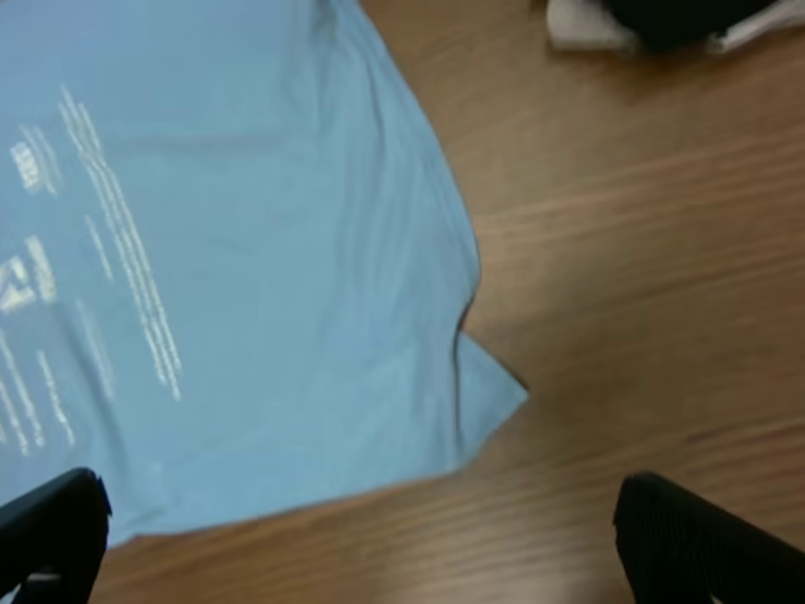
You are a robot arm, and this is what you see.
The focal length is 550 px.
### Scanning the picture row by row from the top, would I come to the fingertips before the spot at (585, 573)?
yes

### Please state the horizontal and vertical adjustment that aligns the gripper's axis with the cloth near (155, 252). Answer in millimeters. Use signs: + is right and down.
-164, 72

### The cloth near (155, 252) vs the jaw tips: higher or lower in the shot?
higher

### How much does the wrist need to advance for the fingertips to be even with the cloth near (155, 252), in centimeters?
33.1

